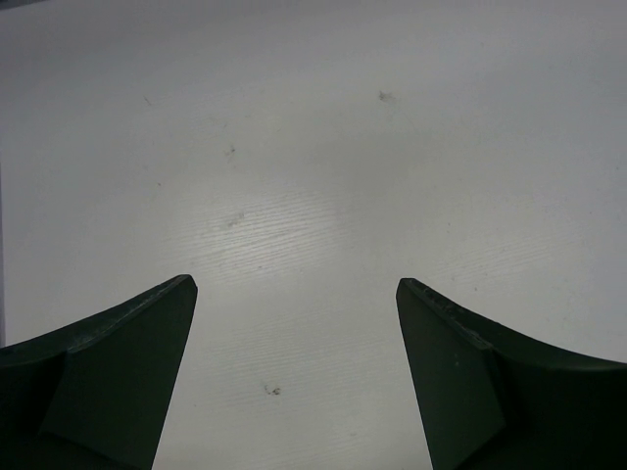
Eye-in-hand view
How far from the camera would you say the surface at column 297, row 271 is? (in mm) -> 414
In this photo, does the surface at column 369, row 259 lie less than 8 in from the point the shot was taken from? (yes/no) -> no
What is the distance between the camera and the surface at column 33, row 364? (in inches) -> 2.5
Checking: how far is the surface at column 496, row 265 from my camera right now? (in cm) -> 40.2
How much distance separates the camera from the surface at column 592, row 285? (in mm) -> 392
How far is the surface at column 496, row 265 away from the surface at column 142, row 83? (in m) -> 0.472
